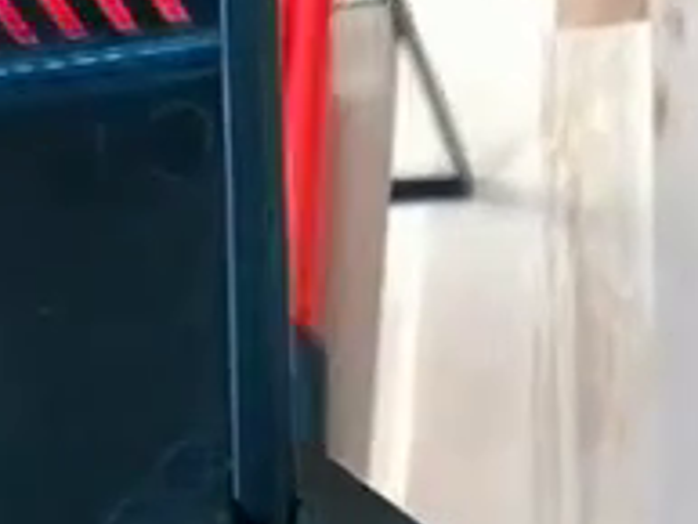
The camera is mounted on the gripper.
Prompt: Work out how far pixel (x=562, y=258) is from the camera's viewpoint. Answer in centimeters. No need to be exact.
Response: Estimated at 50 centimeters.

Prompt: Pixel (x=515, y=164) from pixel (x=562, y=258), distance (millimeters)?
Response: Roughly 48 millimeters in a straight line.

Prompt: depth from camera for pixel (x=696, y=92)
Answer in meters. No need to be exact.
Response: 0.51 meters or so.

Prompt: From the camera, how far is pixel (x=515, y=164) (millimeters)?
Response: I'd say 519 millimeters.

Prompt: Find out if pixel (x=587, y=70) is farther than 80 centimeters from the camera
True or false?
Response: false

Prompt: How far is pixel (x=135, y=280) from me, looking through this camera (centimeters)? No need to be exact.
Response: About 16 centimeters.

